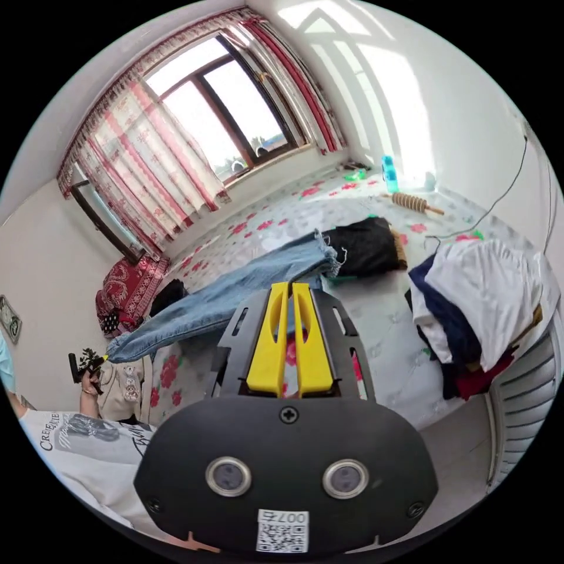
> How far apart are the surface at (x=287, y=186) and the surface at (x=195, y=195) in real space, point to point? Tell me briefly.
Close to 117 centimetres.
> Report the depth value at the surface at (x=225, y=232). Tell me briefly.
187 centimetres.
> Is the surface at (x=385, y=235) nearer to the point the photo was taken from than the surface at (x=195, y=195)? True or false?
True.
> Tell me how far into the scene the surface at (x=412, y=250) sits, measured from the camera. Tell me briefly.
59 centimetres or so.
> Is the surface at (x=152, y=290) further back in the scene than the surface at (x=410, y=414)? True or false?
True.
